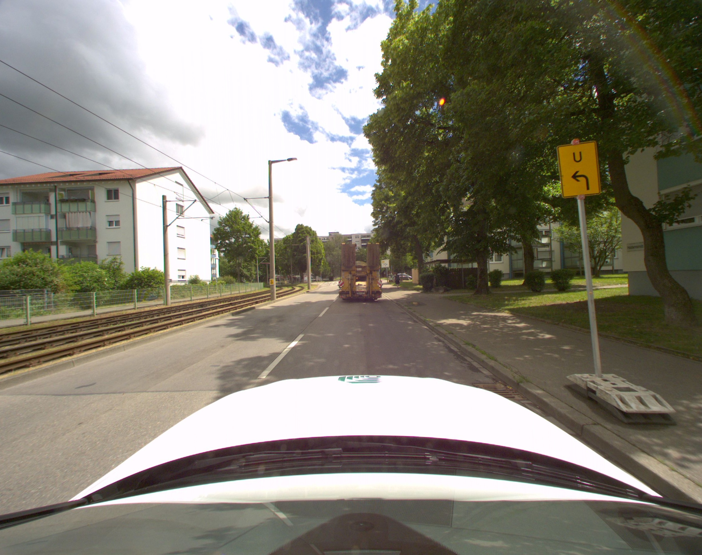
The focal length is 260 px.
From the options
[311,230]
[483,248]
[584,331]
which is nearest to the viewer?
[584,331]

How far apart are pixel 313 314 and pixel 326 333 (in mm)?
3965

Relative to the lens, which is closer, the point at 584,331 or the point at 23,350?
the point at 584,331

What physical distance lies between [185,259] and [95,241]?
8.48 metres

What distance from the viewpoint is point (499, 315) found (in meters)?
8.49

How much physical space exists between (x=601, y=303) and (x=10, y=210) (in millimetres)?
48032

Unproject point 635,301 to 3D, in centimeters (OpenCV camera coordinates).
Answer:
(914, 83, 858)

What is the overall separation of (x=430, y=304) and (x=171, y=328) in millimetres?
10470

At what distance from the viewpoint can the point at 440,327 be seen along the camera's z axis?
720 cm

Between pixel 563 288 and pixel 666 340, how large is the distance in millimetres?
10726

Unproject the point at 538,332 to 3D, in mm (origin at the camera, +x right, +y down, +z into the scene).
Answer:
(4171, 1278, 6015)

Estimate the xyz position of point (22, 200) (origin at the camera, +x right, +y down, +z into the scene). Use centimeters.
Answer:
(-3449, -767, 2717)

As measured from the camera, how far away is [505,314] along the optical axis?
863 centimetres

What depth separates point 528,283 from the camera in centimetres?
1416

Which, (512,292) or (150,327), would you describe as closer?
(150,327)

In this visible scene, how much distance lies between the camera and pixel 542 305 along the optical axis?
9335 mm

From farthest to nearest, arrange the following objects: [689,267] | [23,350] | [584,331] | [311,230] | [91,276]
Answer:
1. [311,230]
2. [91,276]
3. [689,267]
4. [23,350]
5. [584,331]

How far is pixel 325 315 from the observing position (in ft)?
33.9

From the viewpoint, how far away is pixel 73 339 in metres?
7.68

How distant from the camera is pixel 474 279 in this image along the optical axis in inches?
730

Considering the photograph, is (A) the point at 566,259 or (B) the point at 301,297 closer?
(B) the point at 301,297

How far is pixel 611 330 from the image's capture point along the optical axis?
5493 millimetres

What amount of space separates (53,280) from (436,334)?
64.8 feet
